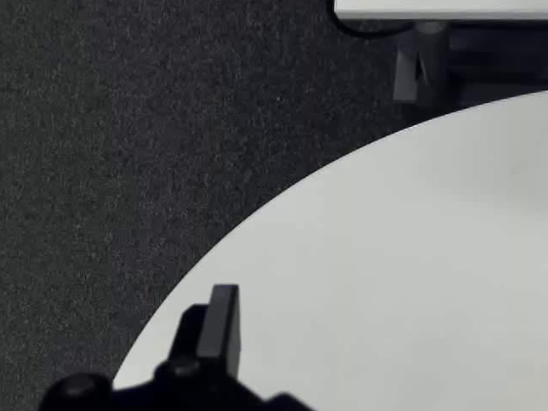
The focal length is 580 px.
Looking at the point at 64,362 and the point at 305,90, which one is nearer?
the point at 305,90

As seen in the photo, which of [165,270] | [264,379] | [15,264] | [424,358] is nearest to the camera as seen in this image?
[424,358]

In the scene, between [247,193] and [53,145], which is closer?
[247,193]

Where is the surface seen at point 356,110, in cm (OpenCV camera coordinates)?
(18.7, -21.4, 132.3)

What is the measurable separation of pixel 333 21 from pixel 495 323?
94.3 centimetres

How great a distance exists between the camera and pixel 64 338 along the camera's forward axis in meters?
1.563

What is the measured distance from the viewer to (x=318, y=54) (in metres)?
1.340

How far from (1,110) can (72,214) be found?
34.9 cm

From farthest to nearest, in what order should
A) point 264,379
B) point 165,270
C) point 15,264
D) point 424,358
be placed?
point 15,264 > point 165,270 > point 264,379 > point 424,358

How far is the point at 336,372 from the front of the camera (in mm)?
582

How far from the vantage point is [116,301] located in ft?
4.966

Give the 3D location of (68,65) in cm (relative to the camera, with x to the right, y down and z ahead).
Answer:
(-52.7, -35.9, 152.2)

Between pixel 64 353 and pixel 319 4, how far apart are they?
3.638 feet

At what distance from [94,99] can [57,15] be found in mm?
237

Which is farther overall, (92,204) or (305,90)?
(92,204)

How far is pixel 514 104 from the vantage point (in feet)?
1.736

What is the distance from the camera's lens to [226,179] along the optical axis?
141.4cm

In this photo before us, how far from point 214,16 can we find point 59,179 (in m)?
0.582

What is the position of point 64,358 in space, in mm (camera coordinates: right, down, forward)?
(-568, 416, 1566)

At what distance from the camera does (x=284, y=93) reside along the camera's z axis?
4.483 ft

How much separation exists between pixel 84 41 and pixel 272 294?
1143mm

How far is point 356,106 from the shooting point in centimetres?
132.2

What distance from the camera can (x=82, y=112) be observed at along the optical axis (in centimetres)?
151.7
